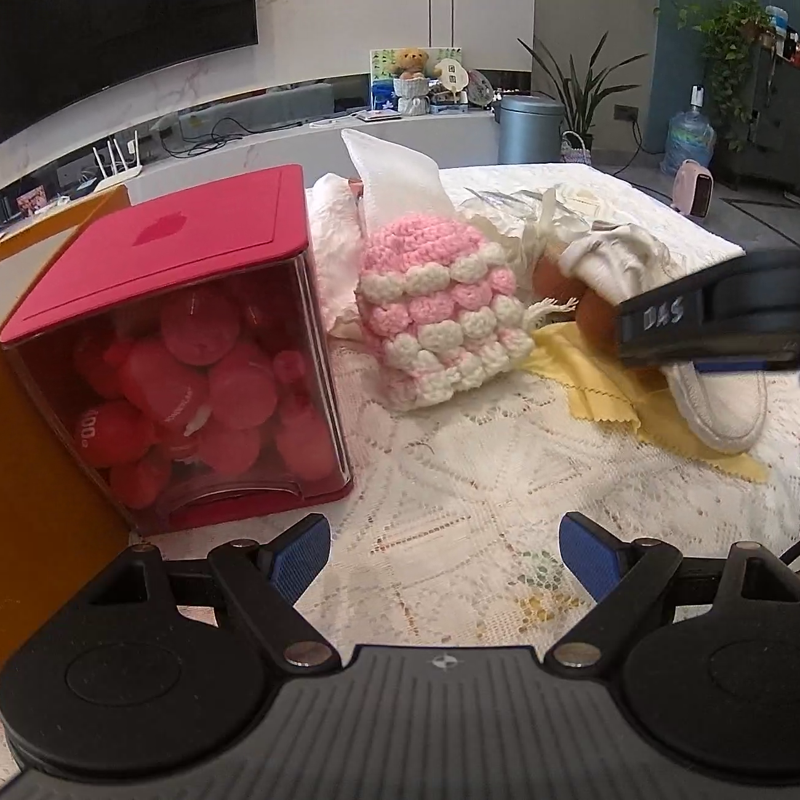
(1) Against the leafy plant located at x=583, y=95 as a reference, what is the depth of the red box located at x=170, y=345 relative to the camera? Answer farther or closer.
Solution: closer
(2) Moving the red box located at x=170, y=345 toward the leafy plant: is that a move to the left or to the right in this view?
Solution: right
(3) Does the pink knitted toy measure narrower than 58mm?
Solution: no
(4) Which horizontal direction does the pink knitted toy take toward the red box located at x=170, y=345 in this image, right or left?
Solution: left
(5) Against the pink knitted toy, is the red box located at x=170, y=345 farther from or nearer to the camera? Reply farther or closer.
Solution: closer
